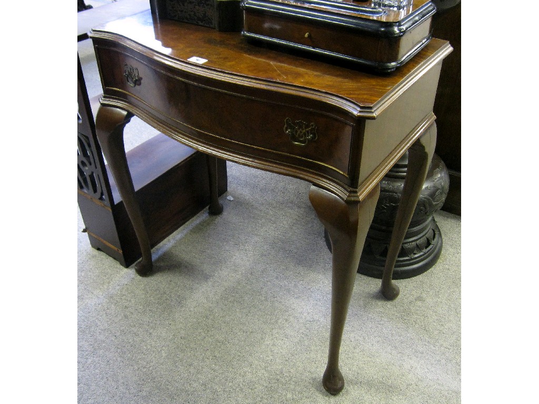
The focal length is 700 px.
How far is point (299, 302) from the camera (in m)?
2.35
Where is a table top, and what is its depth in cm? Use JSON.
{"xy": [271, 61], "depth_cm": 171.3}
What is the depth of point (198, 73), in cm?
169.9
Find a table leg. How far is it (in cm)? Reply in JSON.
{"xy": [344, 264], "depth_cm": 175.6}
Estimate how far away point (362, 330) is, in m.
2.26
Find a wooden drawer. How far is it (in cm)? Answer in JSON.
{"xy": [231, 112], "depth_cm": 172.3}
